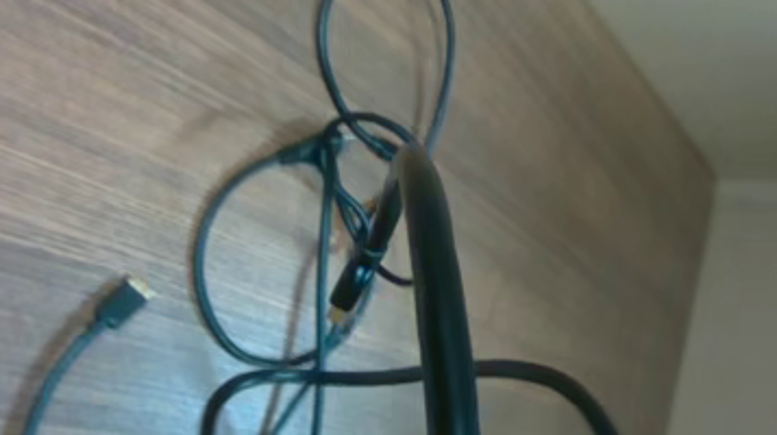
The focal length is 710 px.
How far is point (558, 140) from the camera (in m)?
0.678
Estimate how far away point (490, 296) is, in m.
0.616
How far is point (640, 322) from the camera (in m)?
0.864
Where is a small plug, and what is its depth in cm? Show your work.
Location: (129, 294)
Edges: (100, 323), (142, 282)
Span in the image = √((142 − 100)² + (323 − 282)²) = 59 px
Actual span ≈ 2.8 cm
Depth = focal length × actual span ÷ span in the image = 710 × 2.8 ÷ 59 = 33.7 cm
